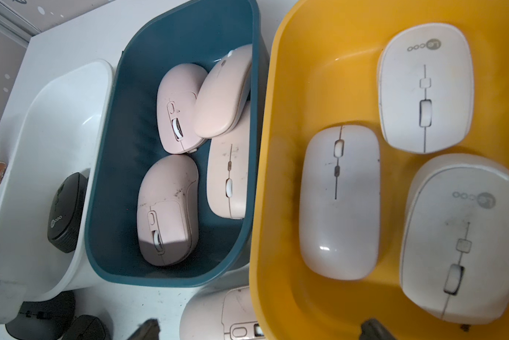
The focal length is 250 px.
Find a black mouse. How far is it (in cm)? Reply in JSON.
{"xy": [42, 321], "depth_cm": 27.6}
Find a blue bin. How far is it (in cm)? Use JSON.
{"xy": [214, 24], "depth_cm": 25.5}
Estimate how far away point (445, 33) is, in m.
0.173
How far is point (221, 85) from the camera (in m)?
0.229
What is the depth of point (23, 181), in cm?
30.7
